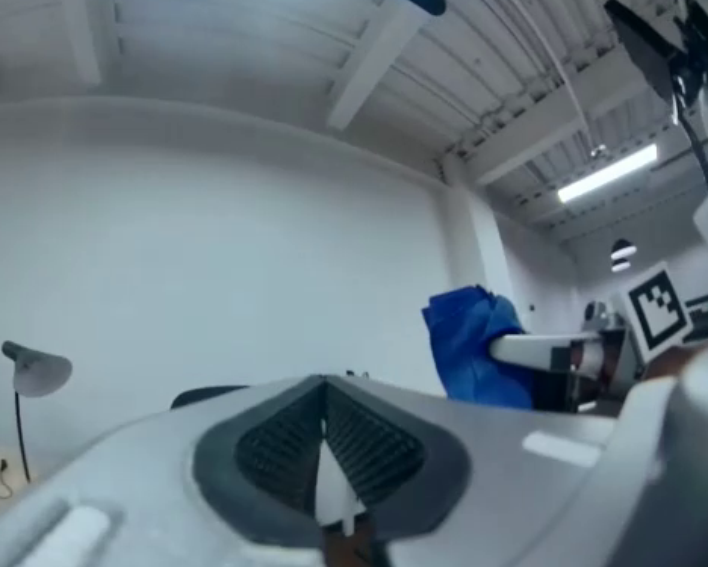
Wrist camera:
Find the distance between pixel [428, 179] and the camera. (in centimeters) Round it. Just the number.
190
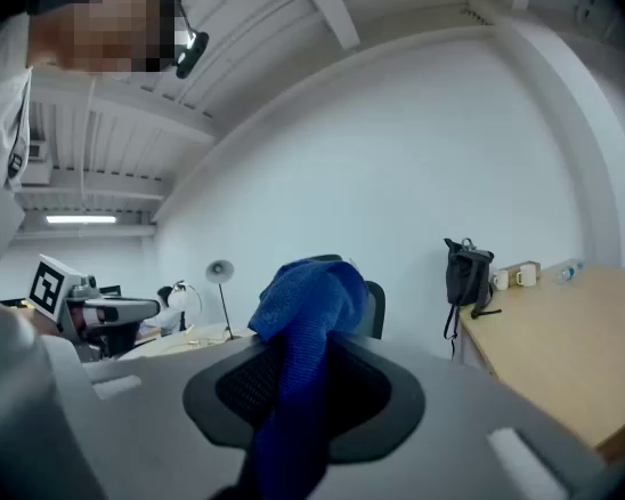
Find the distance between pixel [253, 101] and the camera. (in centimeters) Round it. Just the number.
119
